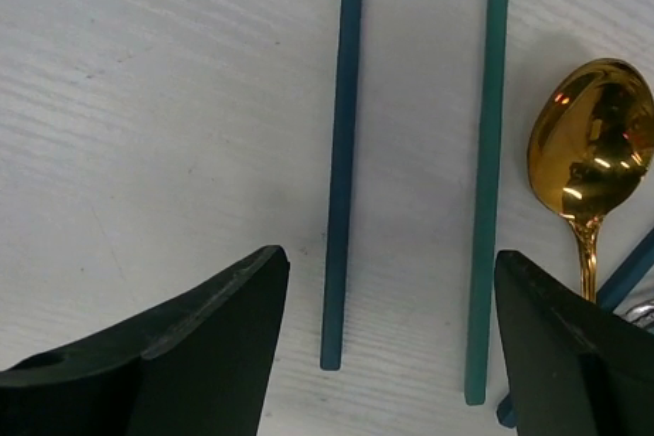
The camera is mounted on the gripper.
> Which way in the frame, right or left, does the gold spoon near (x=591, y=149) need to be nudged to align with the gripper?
Left.
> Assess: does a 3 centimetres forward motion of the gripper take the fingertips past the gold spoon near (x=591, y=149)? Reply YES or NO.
YES.
